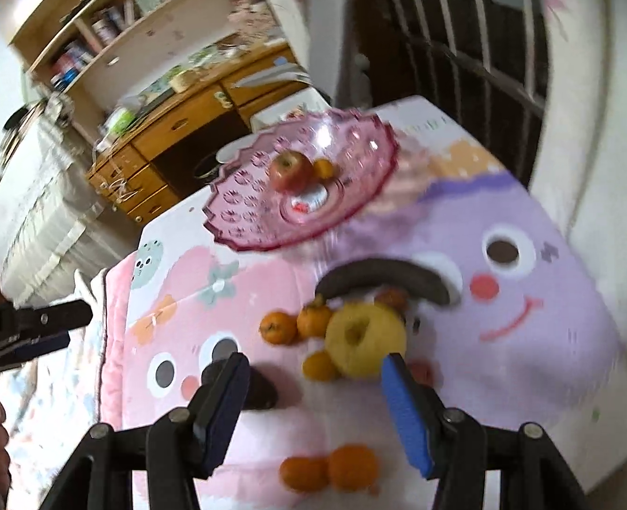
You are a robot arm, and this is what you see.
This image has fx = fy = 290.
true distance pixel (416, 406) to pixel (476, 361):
0.192 metres
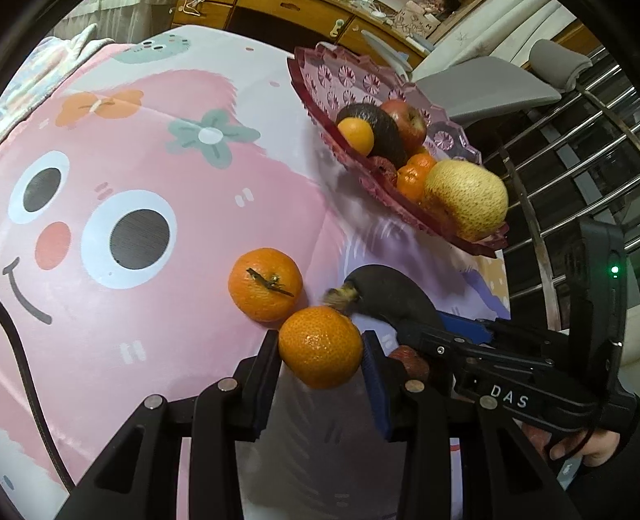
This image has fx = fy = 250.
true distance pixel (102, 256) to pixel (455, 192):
0.231 metres
